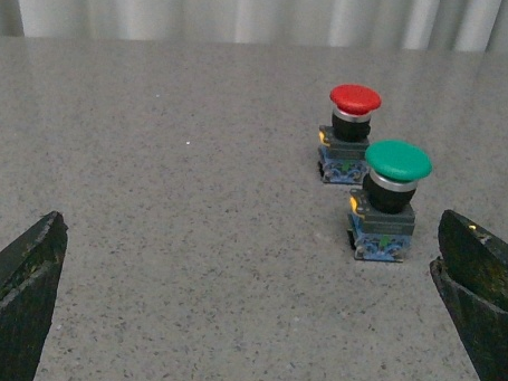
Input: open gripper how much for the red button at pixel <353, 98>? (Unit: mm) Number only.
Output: 36
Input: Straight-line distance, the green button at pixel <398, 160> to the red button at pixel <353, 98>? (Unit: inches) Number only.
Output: 3.3
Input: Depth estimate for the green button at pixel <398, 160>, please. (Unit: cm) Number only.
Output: 26.3
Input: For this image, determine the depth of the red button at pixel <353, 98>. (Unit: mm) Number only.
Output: 335
